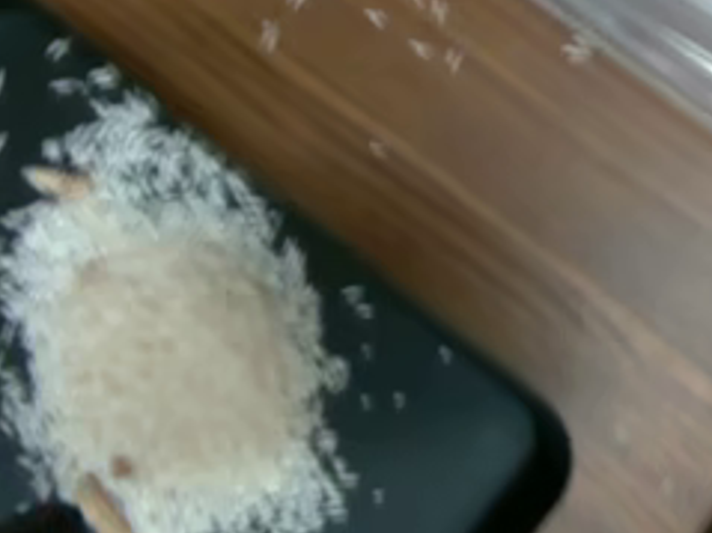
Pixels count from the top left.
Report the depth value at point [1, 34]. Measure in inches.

14.5 inches

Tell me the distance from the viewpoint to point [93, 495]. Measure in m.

0.372 metres

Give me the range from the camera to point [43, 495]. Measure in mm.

375 millimetres

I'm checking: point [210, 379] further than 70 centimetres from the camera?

no

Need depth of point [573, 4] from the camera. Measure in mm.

341 millimetres

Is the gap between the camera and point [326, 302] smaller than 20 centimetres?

no

